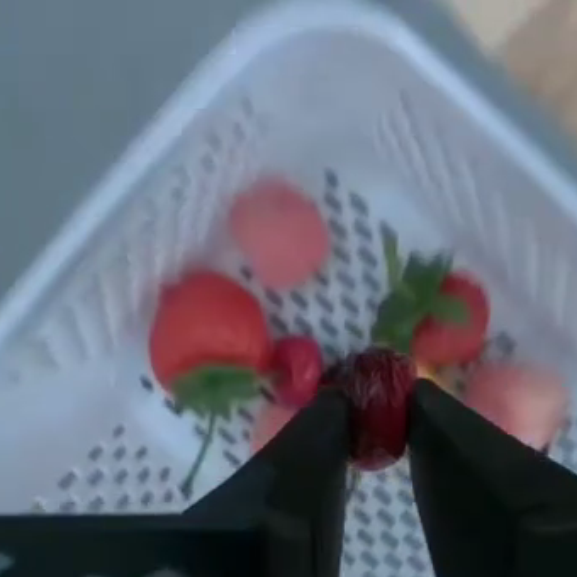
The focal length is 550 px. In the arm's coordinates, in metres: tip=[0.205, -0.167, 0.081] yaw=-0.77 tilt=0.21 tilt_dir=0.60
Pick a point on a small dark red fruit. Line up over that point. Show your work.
Small dark red fruit: pixel (372, 399)
Going straight down, the gripper lands at: (373, 406)
Error right in the image ≈ -0.001 m
Error up in the image ≈ 0.003 m
Image right, in the arm's axes = (cos(yaw), sin(yaw)) = (cos(-0.77), sin(-0.77)) = (0.718, -0.696)
Image up, in the arm's axes = (-sin(yaw), cos(yaw)) = (0.696, 0.718)
Move = error right × image right + error up × image up = -0.001 × (0.718, -0.696) + 0.003 × (0.696, 0.718) = (0.001, 0.003) m
Target = tip + move = (0.205, -0.167) + (0.001, 0.003) = (0.206, -0.164) m
Distance to move = √(0.001² + 0.003²) = 0.003 m
Lined up to begin with (within 0.02 m)? 0.003 < 0.02, so yes
